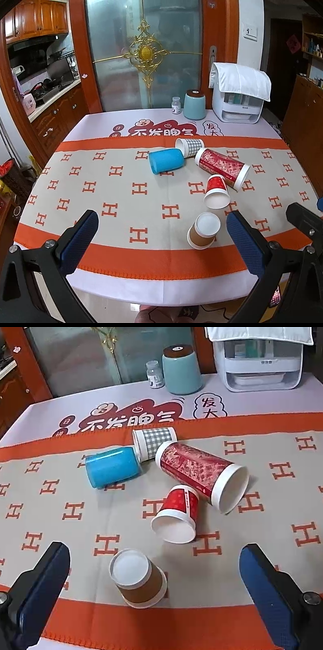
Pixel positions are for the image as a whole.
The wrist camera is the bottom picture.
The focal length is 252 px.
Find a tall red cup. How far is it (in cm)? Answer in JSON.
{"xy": [201, 476], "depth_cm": 41.7}
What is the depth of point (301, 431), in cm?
53.7
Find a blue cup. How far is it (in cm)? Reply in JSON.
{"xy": [112, 468], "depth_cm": 50.9}
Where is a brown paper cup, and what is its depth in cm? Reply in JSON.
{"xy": [140, 582], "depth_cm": 30.3}
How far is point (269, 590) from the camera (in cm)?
9.2
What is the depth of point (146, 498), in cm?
50.1
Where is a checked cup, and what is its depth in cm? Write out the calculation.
Position in the image: (154, 442)
Edges: (136, 446), (175, 434)
Size in the image = sqrt((175 - 136)^2 + (446 - 434)^2) = 41 px
Actual size ≈ 9.0 cm
Distance = focal length * actual size / size in the image = 252 * 9.0 / 41 = 55.3 cm
